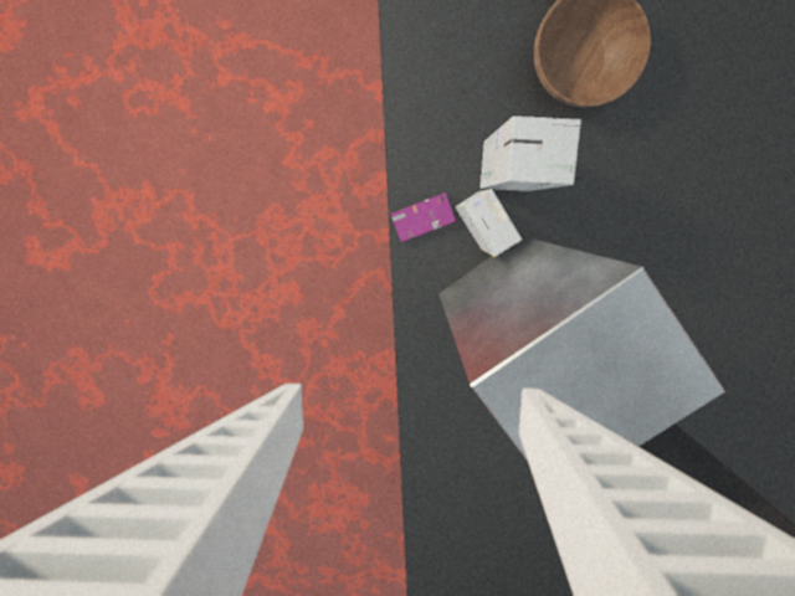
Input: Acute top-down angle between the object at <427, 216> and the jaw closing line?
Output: about 22 deg
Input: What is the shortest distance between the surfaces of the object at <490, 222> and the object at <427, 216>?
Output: about 5 mm
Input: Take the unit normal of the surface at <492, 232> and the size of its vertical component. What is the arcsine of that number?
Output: about 90 deg
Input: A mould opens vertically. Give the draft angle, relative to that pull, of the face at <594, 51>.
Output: about 90 deg
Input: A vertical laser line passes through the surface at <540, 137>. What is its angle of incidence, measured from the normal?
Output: about 0 deg
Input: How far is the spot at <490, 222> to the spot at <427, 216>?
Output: about 84 mm
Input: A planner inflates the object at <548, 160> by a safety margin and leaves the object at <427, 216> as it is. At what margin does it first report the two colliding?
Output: about 34 mm
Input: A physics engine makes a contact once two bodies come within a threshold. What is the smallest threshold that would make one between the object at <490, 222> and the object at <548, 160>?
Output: about 4 mm
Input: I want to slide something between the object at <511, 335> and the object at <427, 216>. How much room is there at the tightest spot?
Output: about 50 mm
